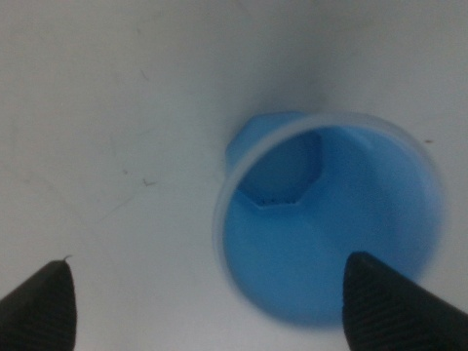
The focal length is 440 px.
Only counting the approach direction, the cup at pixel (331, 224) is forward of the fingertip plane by 7.8cm.
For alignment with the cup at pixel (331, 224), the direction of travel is right.
